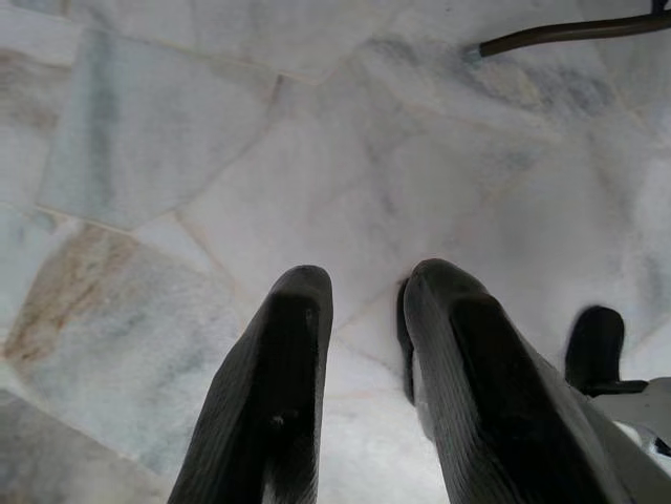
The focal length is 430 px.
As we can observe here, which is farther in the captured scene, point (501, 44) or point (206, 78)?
point (206, 78)

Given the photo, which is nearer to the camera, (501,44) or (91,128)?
(501,44)

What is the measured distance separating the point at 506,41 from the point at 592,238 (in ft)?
1.07

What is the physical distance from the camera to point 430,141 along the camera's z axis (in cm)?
67.5

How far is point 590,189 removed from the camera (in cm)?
66.3

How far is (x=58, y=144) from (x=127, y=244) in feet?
0.69

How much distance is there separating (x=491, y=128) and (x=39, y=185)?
2.453ft

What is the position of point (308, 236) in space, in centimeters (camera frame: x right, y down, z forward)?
(-4.8, -2.2, 68.0)

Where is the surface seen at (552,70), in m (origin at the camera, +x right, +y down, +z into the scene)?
(0.336, -0.284, 0.672)

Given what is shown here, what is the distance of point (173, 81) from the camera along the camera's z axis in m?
0.70

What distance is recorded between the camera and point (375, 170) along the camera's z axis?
2.224ft

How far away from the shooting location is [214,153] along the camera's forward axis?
69.3 centimetres

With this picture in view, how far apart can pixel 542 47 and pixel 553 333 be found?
45.0cm

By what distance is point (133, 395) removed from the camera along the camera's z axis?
0.69 metres

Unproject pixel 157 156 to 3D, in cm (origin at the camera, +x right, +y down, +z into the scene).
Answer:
(-29.8, -15.4, 69.9)

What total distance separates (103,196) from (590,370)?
0.81m

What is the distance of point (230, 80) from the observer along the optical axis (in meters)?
0.70

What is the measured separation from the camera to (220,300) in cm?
68.4

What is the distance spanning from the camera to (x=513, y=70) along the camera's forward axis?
0.67m

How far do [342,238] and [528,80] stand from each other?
1.269 ft
